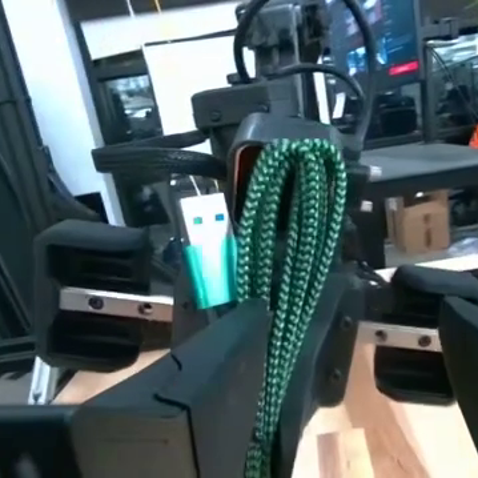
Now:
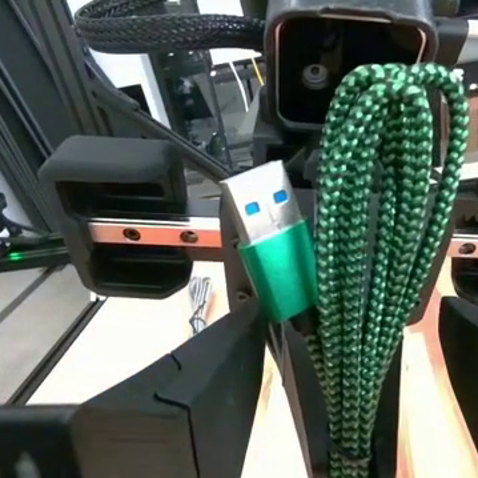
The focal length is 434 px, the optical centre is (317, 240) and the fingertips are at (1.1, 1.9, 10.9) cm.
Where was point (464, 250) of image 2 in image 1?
[378, 338]
